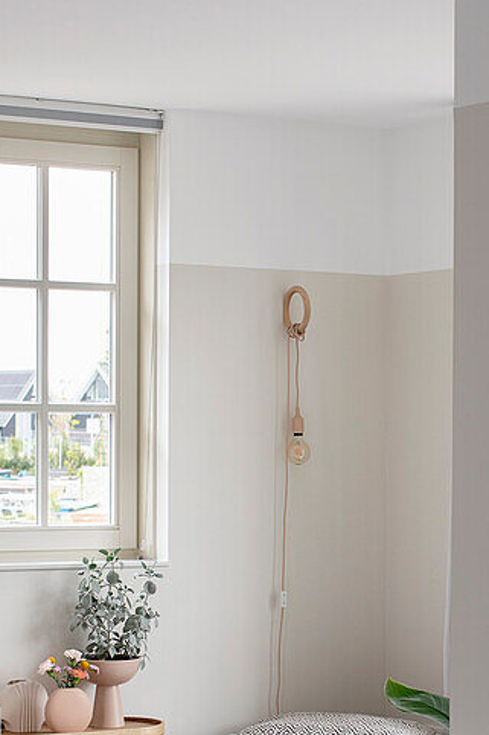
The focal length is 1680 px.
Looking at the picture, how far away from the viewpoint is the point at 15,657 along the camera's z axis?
21.4 feet

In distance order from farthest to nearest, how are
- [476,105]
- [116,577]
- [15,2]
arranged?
[116,577], [15,2], [476,105]

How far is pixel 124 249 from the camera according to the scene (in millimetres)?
7094

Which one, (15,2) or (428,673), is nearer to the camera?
(15,2)

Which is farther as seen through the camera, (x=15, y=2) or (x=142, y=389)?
(x=142, y=389)

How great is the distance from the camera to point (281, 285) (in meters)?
7.16

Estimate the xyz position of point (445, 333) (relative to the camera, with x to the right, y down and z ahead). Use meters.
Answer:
(0.83, -0.14, 6.96)

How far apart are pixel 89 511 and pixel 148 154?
1494mm

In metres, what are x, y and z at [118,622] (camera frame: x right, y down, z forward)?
(-0.50, 1.00, 6.61)

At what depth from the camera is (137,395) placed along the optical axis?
7.10 metres

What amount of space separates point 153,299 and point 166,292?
14 cm

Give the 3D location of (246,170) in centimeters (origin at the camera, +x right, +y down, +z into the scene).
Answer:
(1, -81, 711)

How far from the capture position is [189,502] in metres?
6.92

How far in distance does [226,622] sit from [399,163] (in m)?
2.10

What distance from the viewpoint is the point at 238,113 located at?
7043 millimetres

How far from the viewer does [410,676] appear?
7100 millimetres

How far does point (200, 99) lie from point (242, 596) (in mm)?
2011

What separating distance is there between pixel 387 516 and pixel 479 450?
3.82 meters

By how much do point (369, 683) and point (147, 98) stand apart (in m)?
2.64

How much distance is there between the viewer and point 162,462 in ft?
22.8

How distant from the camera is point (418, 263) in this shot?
23.6ft

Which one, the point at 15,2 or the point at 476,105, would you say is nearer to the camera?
the point at 476,105

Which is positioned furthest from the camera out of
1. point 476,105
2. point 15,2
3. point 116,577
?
point 116,577
